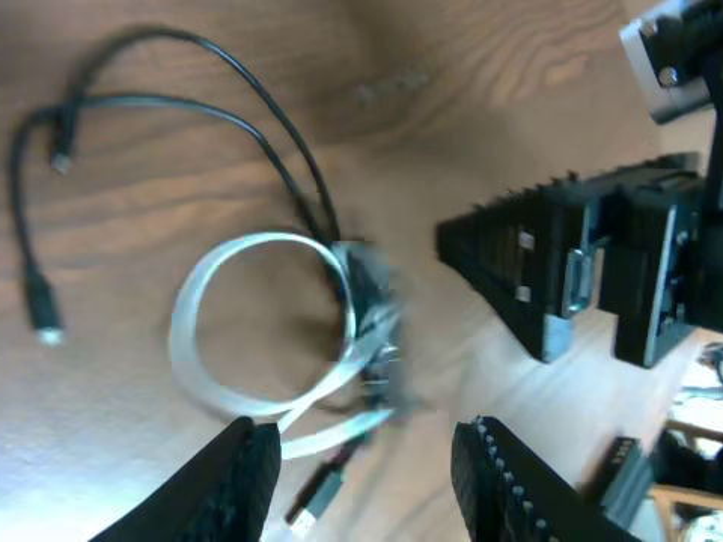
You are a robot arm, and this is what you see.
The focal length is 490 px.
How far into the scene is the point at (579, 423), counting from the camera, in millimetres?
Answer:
497 mm from the camera.
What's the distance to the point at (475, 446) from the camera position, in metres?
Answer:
Its depth is about 0.090 m.
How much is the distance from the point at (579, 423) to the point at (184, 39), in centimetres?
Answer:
Around 48.6 cm, point to point.
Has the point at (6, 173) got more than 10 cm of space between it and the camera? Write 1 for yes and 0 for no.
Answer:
1
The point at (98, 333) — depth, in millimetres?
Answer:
About 235 mm.
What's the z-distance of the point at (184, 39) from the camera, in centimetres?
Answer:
It's 27.5 cm away.
